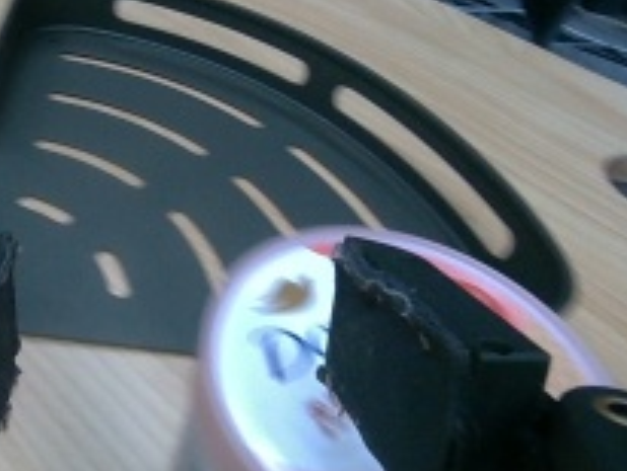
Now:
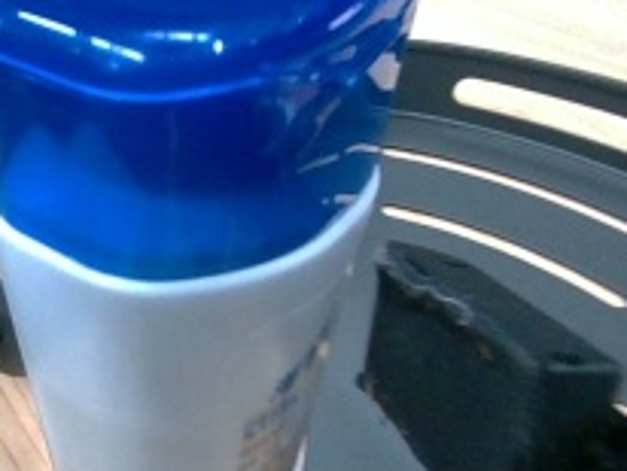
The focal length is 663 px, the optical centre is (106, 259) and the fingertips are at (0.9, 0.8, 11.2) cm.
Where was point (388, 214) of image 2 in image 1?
[56, 99]
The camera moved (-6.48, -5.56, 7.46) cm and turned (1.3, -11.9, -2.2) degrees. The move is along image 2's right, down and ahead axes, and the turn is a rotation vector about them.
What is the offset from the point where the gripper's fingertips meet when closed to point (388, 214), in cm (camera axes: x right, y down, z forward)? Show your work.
Same point in image 1: (56, 99)
Lens distortion: small
With the camera's turn undone = (56, 99) rotated by (-1.3, 11.9, 2.2) degrees = (200, 115)
Parallax in x = 200 - 388 = -188 px
Pixels from centre = 200 - 106 = 94 px
Depth = (focal length × move right - pixels from centre × move ahead) / parallax = (663 × (-6.48) - 94 × 7.46) / (-188) = (-4296.24 - 701.24) / (-188) = -4997.48 / (-188) = 26.6 cm
Right of the camera = (x - centre x) × depth / focal length = (388 - 106) × 26.6 / 663 = 11.3 cm
Down from the camera = (y - centre y) × depth / focal length = (214 - 259) × 26.6 / 663 = -1.8 cm
Offset = (right, down, depth) - fingertips = (11.3, -1.8, 26.6) - (0.9, 0.8, 11.2) = (10.4, -2.6, 15.4) cm
Between the fingers? no
